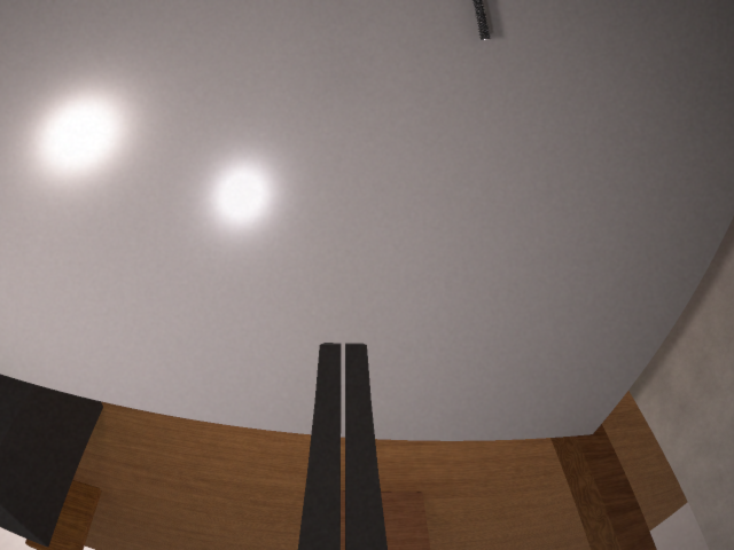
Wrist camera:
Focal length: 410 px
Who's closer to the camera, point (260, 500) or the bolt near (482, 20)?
bolt near (482, 20)
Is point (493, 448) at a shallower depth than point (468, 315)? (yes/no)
No
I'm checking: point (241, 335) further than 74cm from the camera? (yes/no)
No
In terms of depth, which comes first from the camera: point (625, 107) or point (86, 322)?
point (625, 107)
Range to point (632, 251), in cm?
33.7
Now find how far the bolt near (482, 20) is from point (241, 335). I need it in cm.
32.1
